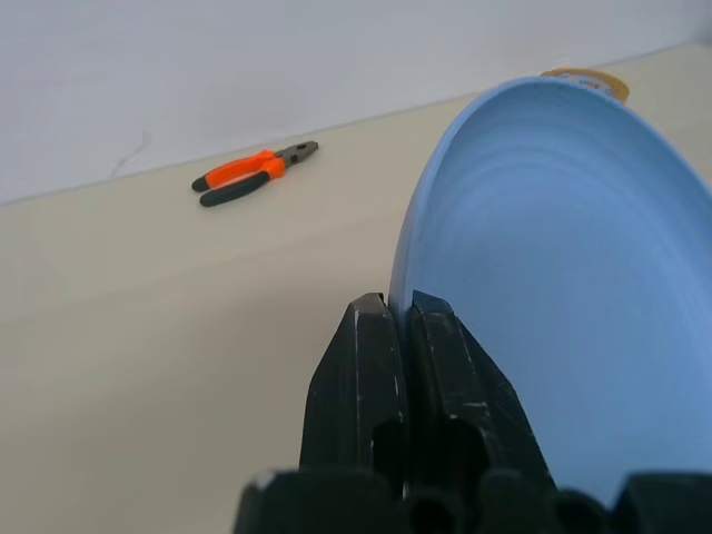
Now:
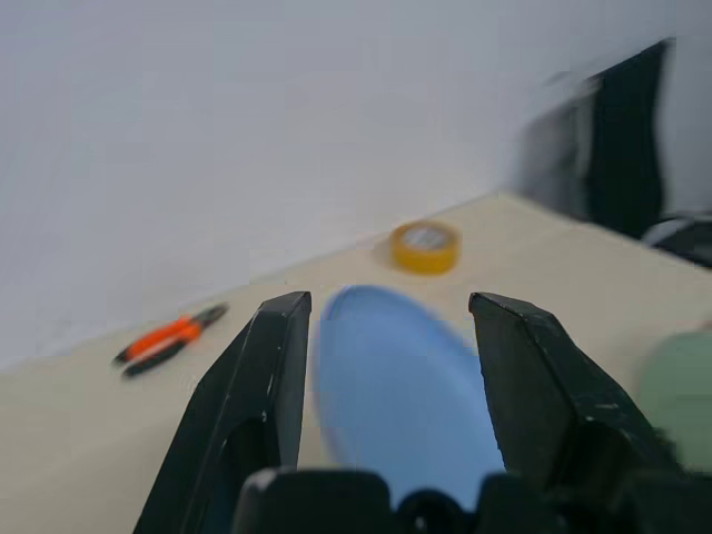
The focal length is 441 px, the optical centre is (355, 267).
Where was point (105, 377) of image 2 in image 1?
[183, 202]
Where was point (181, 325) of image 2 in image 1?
[264, 160]
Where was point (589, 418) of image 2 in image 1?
on the gripper
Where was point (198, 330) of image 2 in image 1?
[283, 168]
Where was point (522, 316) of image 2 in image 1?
on the gripper
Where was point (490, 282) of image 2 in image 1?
hidden
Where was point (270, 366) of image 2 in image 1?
on the gripper
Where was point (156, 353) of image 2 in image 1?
[235, 185]
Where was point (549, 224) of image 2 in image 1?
out of view
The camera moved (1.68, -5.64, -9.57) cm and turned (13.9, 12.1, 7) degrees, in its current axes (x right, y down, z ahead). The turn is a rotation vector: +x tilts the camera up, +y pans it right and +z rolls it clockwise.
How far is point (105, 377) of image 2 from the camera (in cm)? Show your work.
In image 1: (183, 202)
Lens distortion: small
Corrected for the turn = (183, 202) rotated by (-13.9, -12.1, -7) degrees = (63, 339)
Shift in x = 63 - 105 = -42 px
Pixels from centre = 63 - 355 = -292 px
Depth = (focal length * move right - pixels from centre * move ahead) / shift = (441 * 1.68 - (-292) * (-9.57)) / (-42) = (740.88 - 2794.44) / (-42) = -2053.56 / (-42) = 48.9 cm
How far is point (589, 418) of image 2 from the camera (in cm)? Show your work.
In image 1: it moves with the camera, so can't triangulate
Estimated depth ~ 6.4 cm
